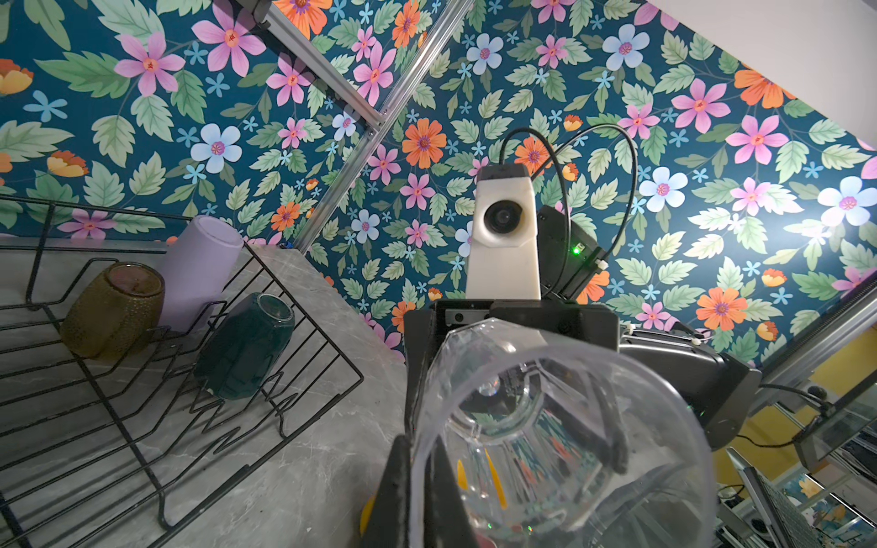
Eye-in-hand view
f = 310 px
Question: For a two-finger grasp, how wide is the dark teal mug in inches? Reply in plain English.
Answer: Measured across, the dark teal mug comes to 3.0 inches.

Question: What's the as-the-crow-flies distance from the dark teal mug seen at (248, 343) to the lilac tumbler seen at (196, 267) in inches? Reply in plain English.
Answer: The real-world distance between the dark teal mug seen at (248, 343) and the lilac tumbler seen at (196, 267) is approximately 4.4 inches.

